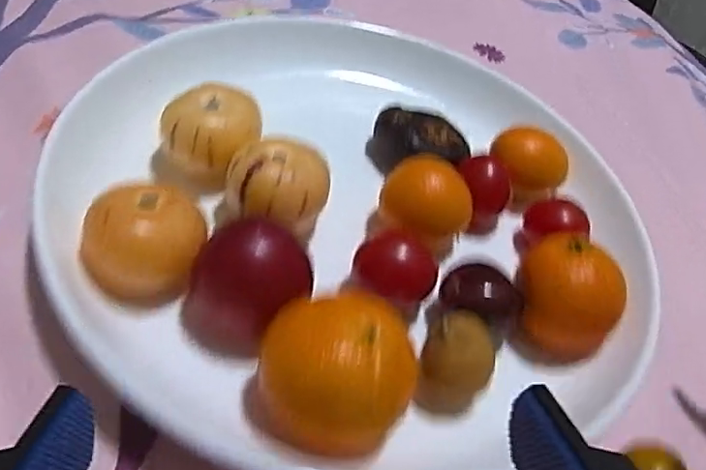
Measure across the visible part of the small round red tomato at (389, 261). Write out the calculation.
Real size ~ 3.0 cm
Edges: (360, 246), (435, 285)
Apparent size = sqrt((435 - 360)**2 + (285 - 246)**2) = 85 px
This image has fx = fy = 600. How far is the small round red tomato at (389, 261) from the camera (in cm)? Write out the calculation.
Distance from the camera = focal length * real size / apparent size = 600 * 3.0 / 85 = 21.2 cm
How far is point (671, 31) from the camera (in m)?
1.514
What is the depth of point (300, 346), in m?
0.159
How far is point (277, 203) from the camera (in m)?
0.215
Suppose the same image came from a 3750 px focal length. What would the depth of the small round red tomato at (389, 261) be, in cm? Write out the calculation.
Distance from the camera = focal length * real size / apparent size = 3750 * 3.0 / 85 = 132.4 cm
